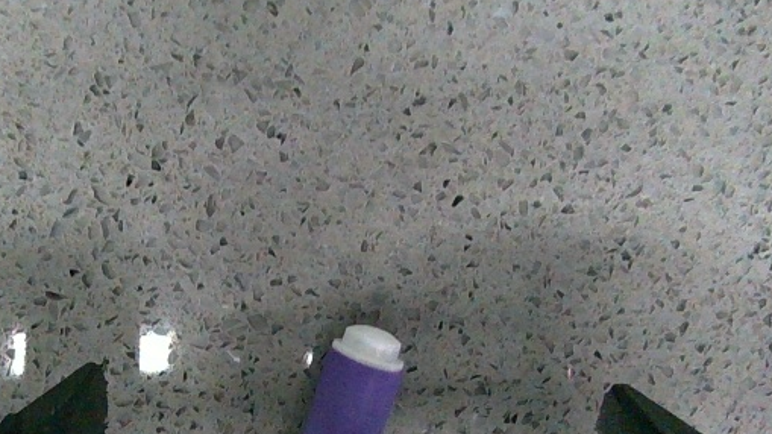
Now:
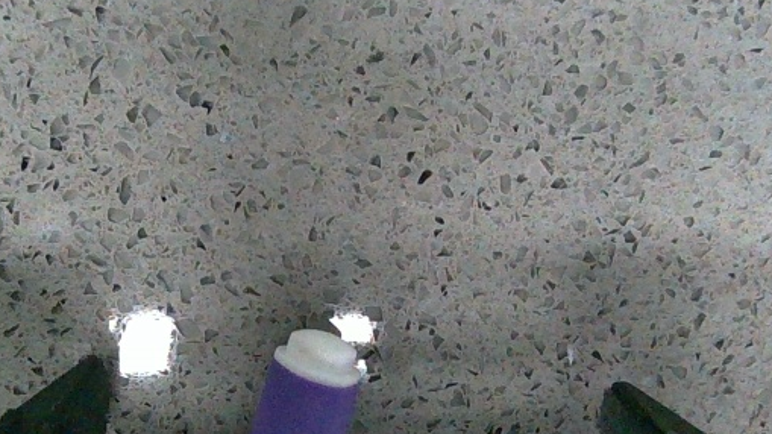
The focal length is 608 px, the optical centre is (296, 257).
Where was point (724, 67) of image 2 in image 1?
[704, 116]
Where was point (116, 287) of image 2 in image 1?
[199, 286]
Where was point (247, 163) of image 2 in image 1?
[312, 185]
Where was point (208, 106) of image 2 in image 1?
[282, 138]
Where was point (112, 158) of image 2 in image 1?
[202, 178]
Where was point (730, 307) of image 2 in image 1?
[709, 317]
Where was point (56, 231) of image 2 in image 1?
[153, 237]
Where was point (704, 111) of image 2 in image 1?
[688, 152]
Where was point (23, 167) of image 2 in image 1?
[128, 184]
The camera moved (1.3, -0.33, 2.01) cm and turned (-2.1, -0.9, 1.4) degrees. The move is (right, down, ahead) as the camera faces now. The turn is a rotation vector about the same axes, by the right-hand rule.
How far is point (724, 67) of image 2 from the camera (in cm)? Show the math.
Same point in image 1: (704, 116)
Lens distortion: small
With the camera's turn undone = (704, 116) rotated by (2.1, 0.9, -1.4) degrees = (718, 80)
Disparity in y = 80 − 67 = 13 px
Pixels from centre = 80 − 257 = -177 px
Depth = (focal length × move down − pixels from centre × move ahead) ÷ disparity = (608 × (-0.33) − (-177) × 2.01) ÷ 13 = (-200.64 − (-355.77)) ÷ 13 = 155.13 ÷ 13 = 11.9 cm
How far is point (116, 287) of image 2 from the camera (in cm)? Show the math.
Same point in image 1: (199, 286)
Lens distortion: small
With the camera's turn undone = (199, 286) rotated by (2.1, 0.9, -1.4) degrees = (209, 266)
Disparity in x = 209 − 116 = 93 px
Pixels from centre = 209 − 296 = -87 px
Depth = (focal length × move right − pixels from centre × move ahead) ÷ disparity = (608 × 1.3 − (-87) × 2.01) ÷ 93 = (790.4 − (-174.87)) ÷ 93 = 965.27 ÷ 93 = 10.4 cm
